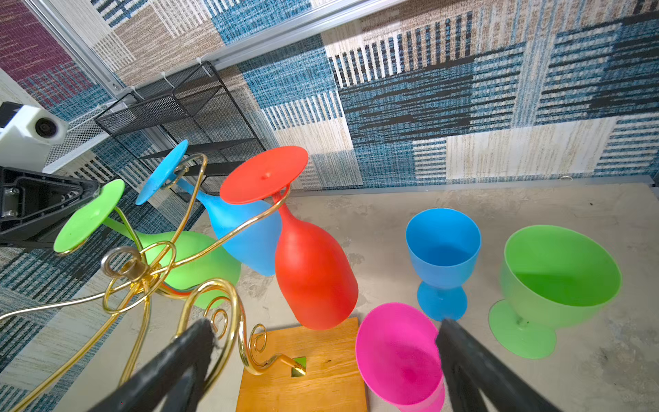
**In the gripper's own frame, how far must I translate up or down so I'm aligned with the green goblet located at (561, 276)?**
Move the gripper 0.101m down.

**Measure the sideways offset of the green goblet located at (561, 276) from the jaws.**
Just about 0.271m right.

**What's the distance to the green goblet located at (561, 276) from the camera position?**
I'd say 0.264m.

